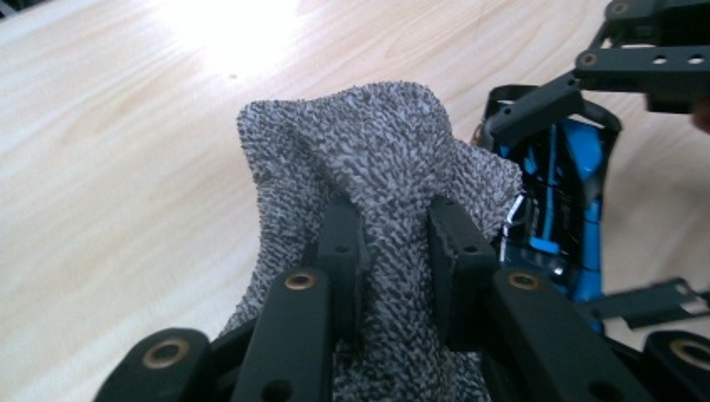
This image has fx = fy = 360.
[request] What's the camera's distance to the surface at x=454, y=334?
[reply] 7.1 centimetres
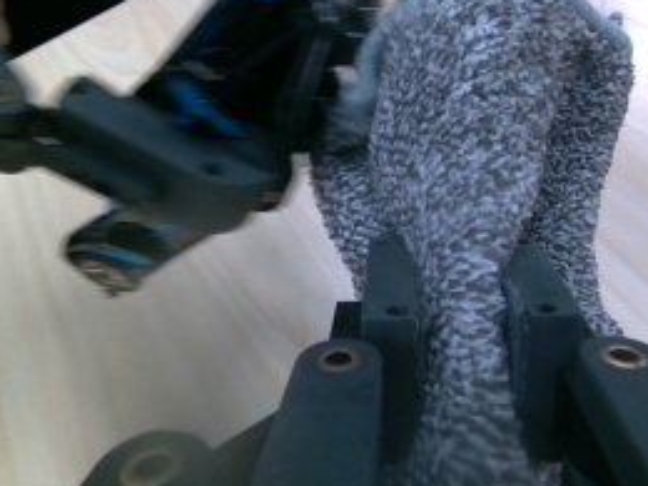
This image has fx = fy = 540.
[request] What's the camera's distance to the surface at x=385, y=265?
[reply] 9.0 centimetres
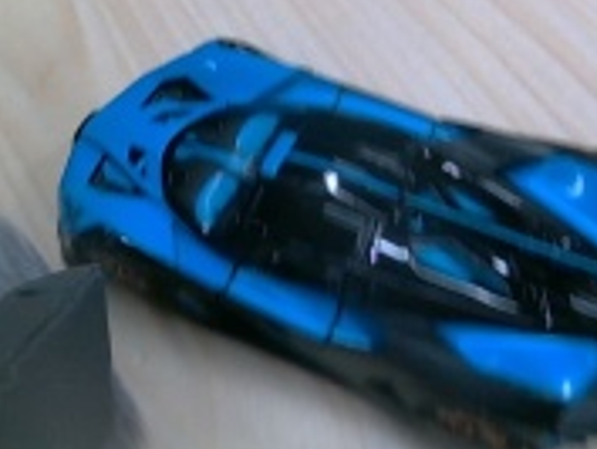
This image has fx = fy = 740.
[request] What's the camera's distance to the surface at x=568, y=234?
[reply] 14.9 centimetres
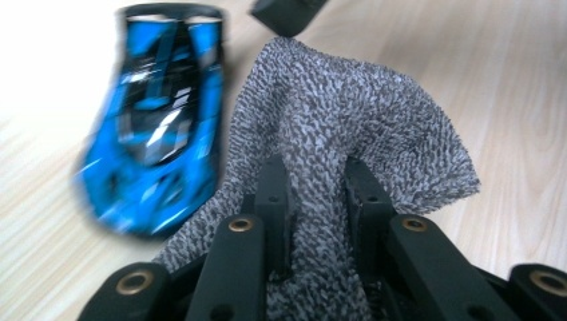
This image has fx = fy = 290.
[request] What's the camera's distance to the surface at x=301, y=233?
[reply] 8.4 centimetres
